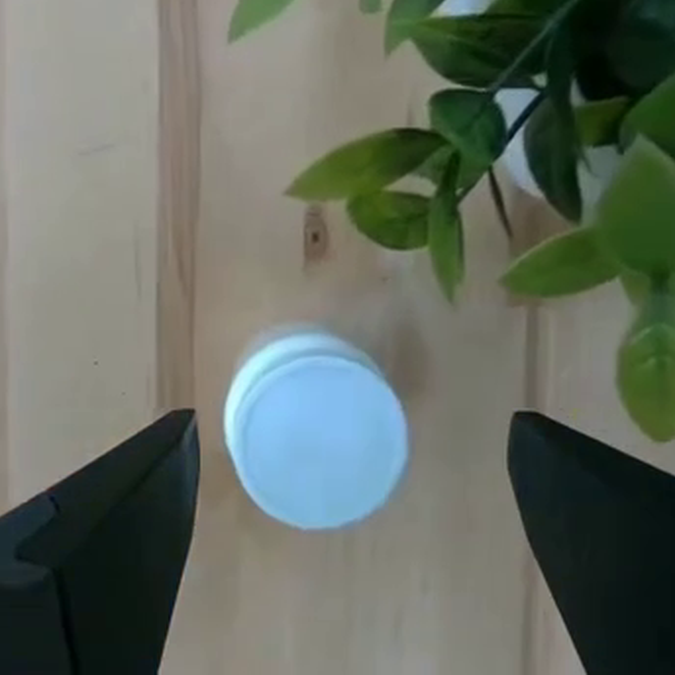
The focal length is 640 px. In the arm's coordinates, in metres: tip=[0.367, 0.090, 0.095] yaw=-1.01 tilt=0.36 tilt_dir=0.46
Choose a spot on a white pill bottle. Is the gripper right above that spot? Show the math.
White pill bottle: pixel (314, 440)
Spot straight below the gripper: (349, 426)
Error right in the picture ~ -0.007 m
Error up in the picture ~ -0.003 m
Picture right, in the arm's axes = (cos(yaw), sin(yaw)) = (cos(-1.01), sin(-1.01)) = (0.532, -0.847)
Picture up, in the arm's axes = (-sin(yaw), cos(yaw)) = (0.847, 0.532)
Move = error right * picture right + error up * picture up = -0.007 * (0.532, -0.847) + (-0.003) * (0.847, 0.532) = (-0.006, 0.004) m
Target = tip + move = (0.367, 0.090) + (-0.006, 0.004) = (0.361, 0.094) m
Length of the move = sqrt((-0.006)**2 + 0.004**2) = 0.007 m
Lined up (within 0.02 m)? 0.007 < 0.02, so yes
